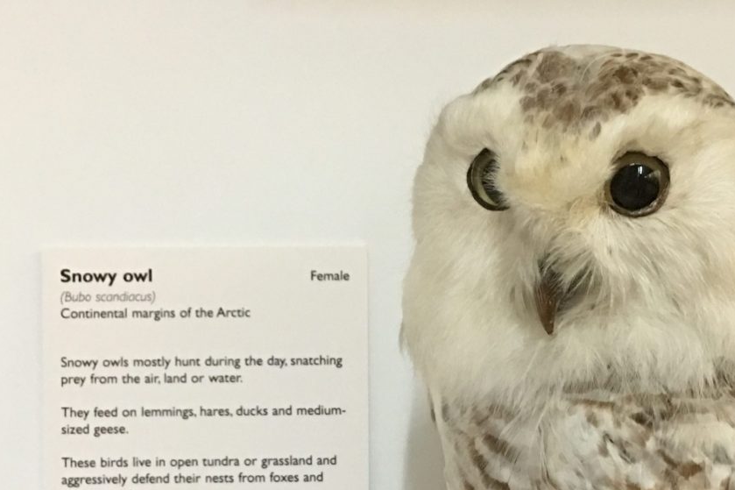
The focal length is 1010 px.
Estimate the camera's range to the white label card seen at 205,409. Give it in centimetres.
Depth: 38.6 cm.
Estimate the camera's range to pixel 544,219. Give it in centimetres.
Depth: 27.7 cm.
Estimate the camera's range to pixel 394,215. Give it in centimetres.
Depth: 39.0 cm.
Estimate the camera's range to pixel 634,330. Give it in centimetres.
Depth: 28.9 cm.
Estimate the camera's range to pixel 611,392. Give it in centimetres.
Depth: 29.3 cm.
